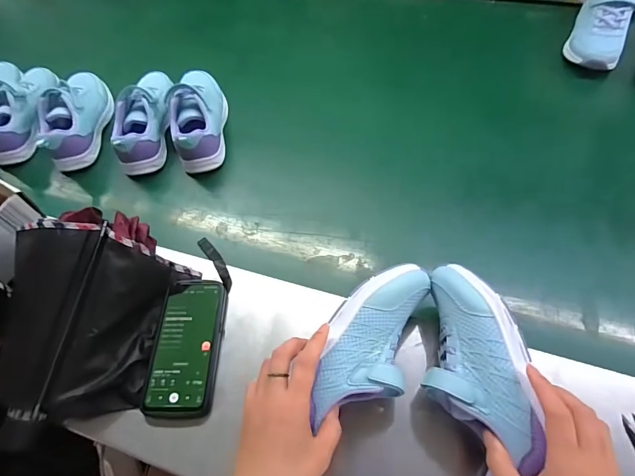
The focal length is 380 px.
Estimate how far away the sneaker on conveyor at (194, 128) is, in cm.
66.9
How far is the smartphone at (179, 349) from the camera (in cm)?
46.7
